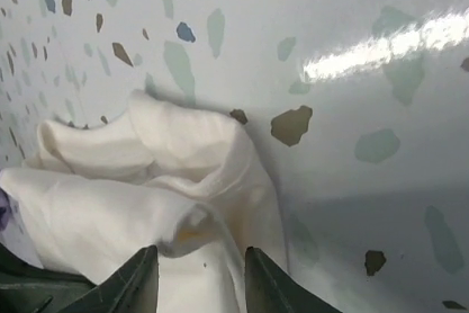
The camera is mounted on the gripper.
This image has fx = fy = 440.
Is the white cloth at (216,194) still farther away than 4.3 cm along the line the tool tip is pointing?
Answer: No.
